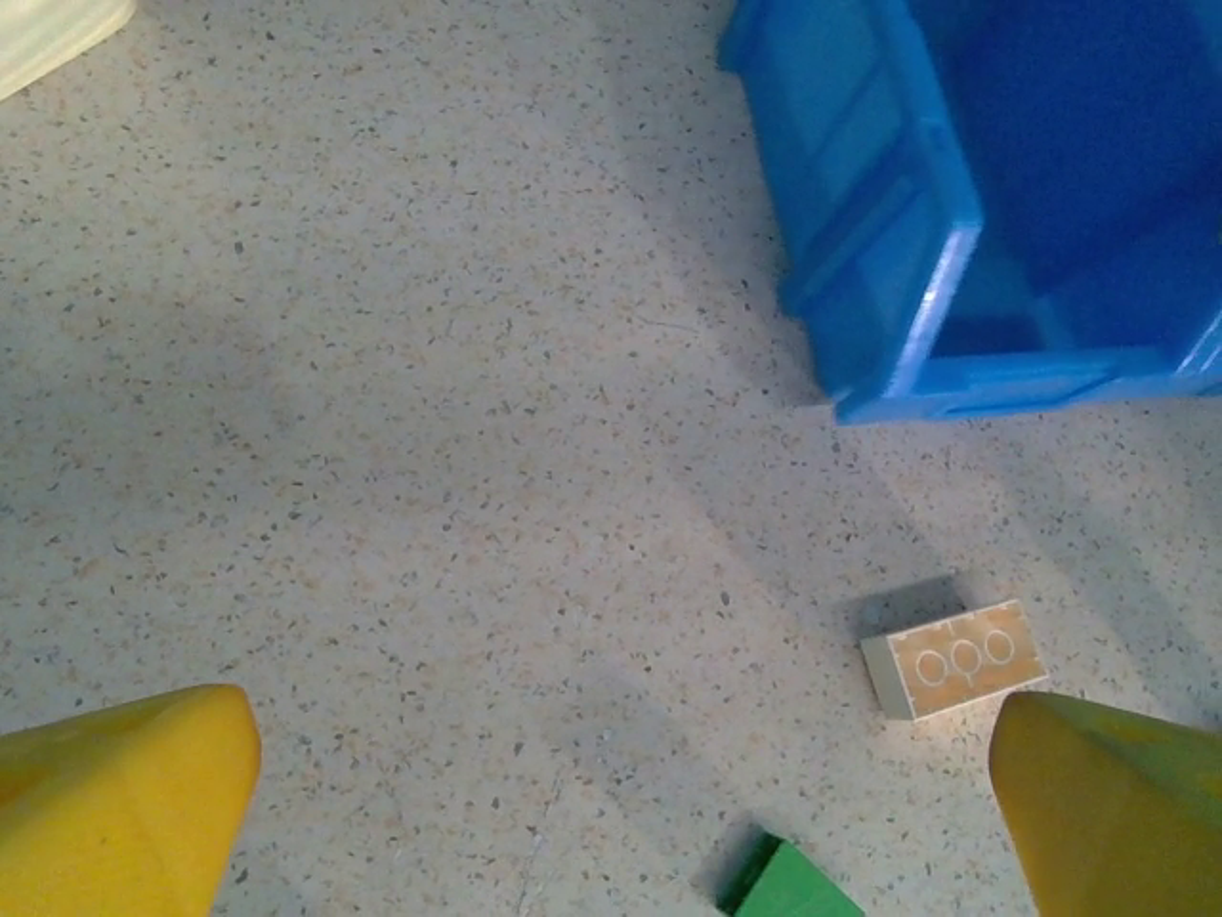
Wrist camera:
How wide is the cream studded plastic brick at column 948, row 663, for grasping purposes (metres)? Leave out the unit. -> 0.030
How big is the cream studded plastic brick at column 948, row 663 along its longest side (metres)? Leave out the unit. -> 0.065
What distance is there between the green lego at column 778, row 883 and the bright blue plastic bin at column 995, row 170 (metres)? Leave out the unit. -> 0.349
